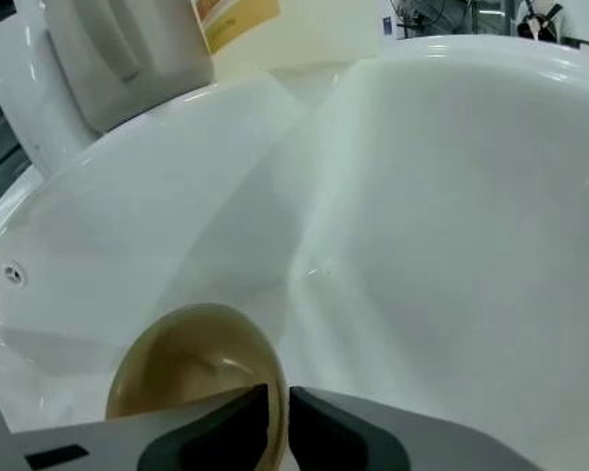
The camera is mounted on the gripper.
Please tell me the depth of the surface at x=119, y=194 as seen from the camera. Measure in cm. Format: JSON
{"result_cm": 9.5}

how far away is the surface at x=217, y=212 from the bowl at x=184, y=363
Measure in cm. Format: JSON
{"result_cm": 10.1}

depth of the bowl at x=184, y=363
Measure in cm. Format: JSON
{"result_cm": 10.9}

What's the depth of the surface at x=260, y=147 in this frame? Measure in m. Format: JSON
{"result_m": 0.106}

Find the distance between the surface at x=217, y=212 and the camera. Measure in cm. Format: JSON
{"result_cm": 11.4}

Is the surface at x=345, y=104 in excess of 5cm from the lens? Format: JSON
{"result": true}

